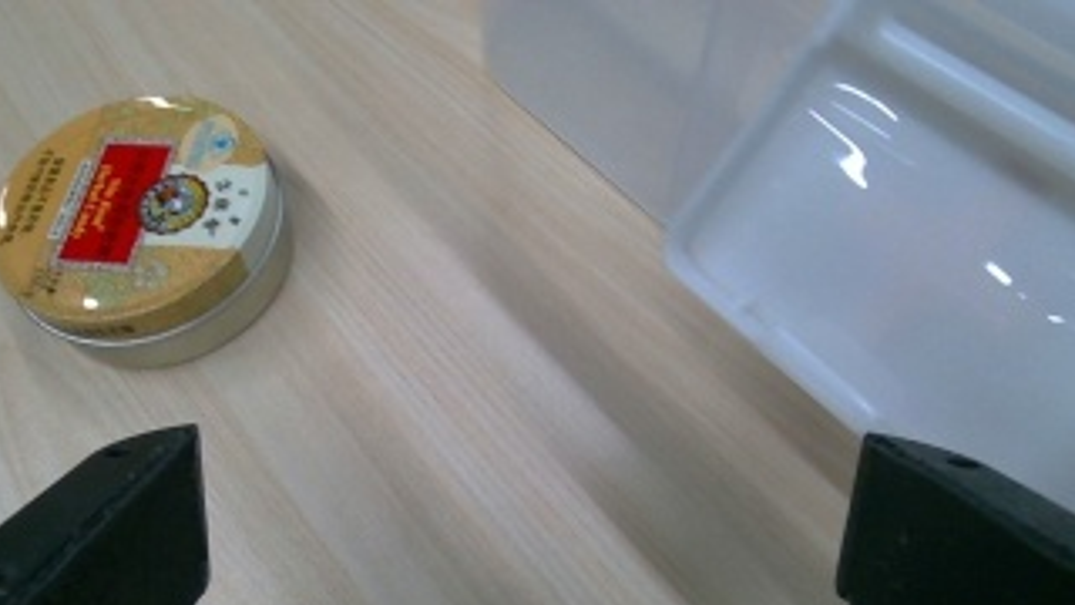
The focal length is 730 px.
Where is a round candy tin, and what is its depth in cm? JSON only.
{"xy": [139, 240], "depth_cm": 17.0}
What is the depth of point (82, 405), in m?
0.180
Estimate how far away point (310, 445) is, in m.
0.171
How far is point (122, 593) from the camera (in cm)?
7.3
